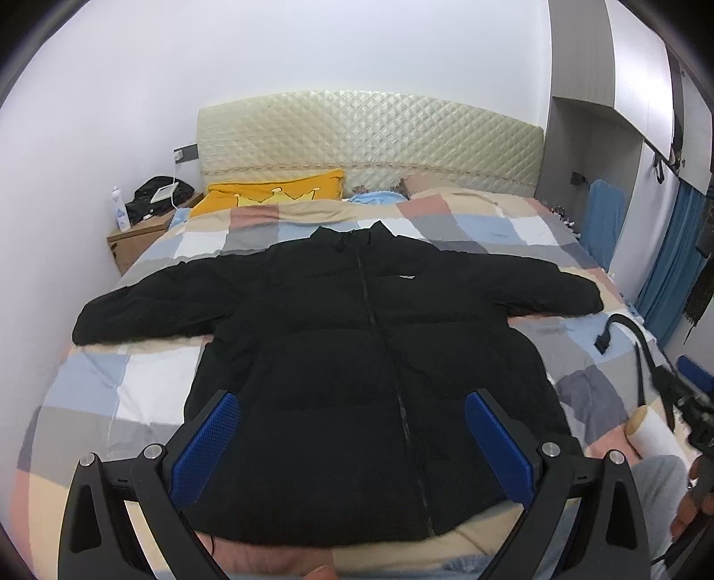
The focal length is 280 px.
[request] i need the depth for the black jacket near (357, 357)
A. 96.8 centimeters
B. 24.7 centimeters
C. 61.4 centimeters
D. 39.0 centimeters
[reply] D.
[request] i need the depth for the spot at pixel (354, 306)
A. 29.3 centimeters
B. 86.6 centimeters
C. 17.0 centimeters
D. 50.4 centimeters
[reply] D.
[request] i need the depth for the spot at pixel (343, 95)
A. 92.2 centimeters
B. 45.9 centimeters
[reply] A.
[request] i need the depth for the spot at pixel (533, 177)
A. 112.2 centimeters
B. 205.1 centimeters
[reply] A.
